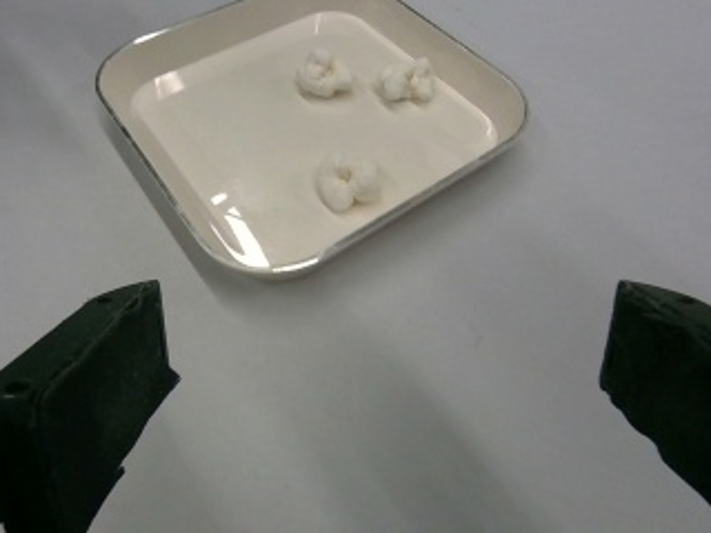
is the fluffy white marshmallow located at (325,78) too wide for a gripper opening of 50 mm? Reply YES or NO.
NO
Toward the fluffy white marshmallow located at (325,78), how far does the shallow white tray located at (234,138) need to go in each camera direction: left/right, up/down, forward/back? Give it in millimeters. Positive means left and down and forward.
-40, -29, +7
